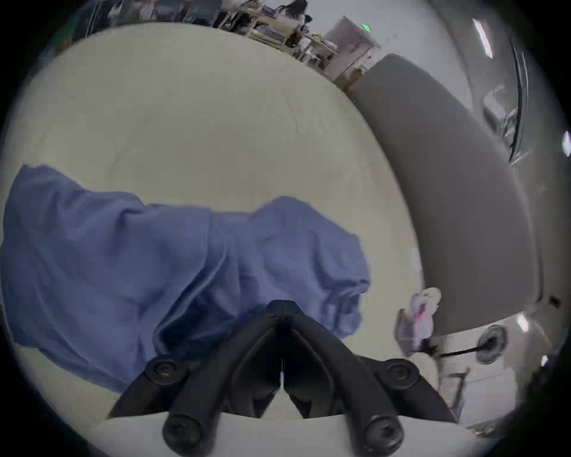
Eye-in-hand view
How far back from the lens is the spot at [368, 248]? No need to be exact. The depth is 27 cm.
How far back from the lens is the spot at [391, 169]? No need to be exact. The depth is 61 cm.
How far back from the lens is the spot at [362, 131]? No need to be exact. The depth is 56 cm.
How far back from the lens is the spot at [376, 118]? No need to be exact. The depth is 68 cm.
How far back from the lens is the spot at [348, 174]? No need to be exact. The depth is 32 cm.
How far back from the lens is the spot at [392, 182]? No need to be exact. The depth is 53 cm.
